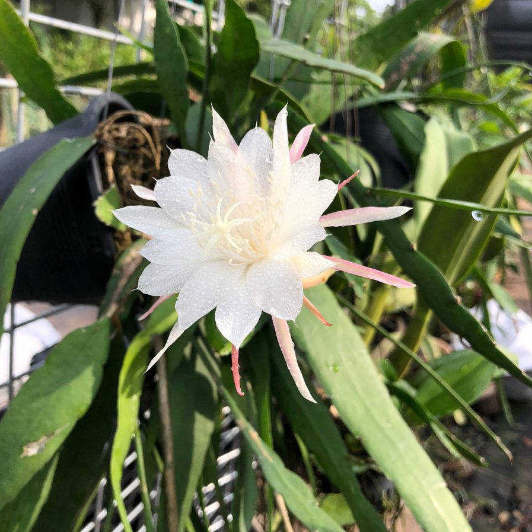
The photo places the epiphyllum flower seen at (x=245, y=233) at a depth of 28 centimetres.
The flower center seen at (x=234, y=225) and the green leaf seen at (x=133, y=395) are 16 centimetres apart.
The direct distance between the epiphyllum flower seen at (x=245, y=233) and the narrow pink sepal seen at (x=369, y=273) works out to 7 centimetres.
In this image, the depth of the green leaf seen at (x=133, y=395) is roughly 36 centimetres.
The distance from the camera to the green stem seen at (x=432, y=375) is 37 centimetres.
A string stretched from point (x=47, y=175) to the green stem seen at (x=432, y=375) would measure 29 centimetres.
